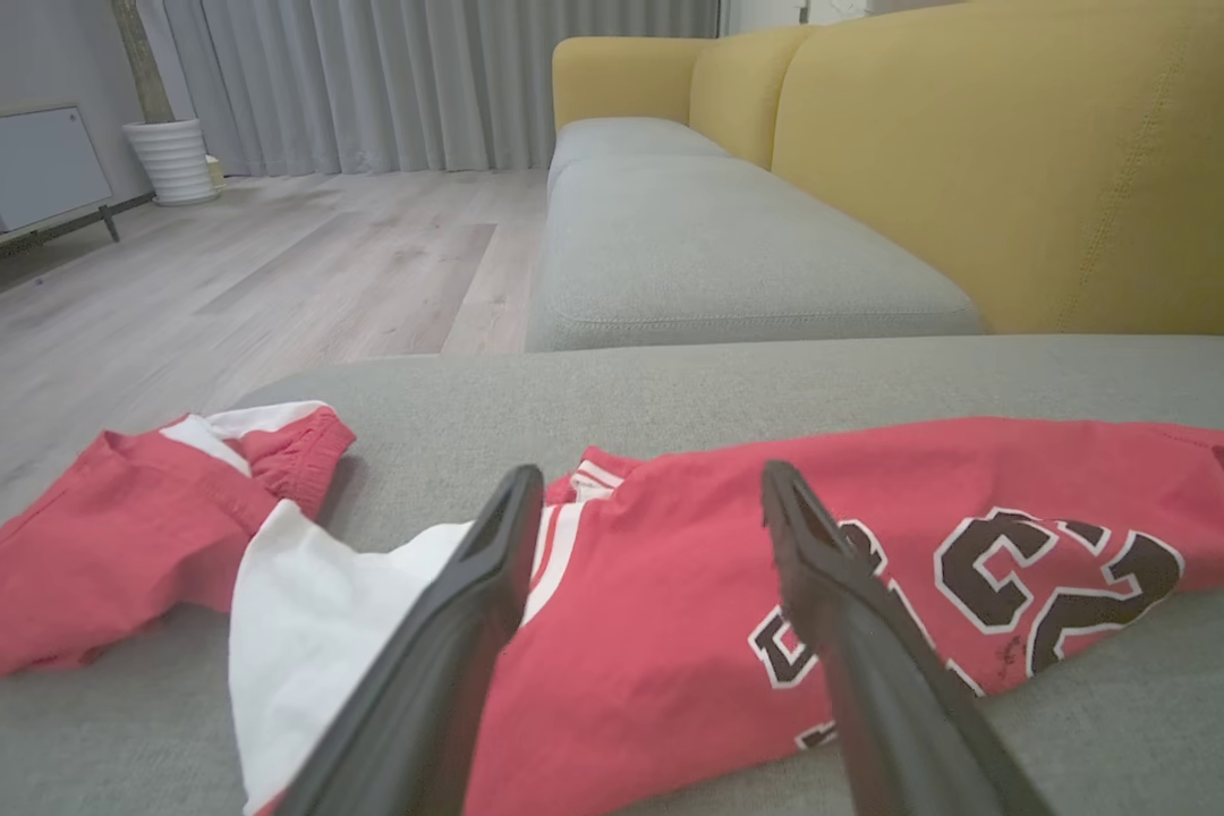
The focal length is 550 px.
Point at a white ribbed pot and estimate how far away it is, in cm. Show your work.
Location: (167, 143)
Endpoints: (145, 168), (204, 152)
Size in the image = √((204 - 145)² + (168 - 152)²) = 61 px
True size ≈ 27.9 cm
Distance from the camera = focal length · true size / size in the image = 550 · 27.9 / 61 = 251.6 cm
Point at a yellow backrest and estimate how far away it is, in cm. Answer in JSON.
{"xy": [1088, 149], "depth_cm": 57.4}
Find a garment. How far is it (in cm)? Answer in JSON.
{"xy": [127, 542], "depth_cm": 20.5}
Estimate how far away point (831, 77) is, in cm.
116.3
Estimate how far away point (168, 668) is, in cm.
21.7
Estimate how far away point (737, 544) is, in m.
0.21
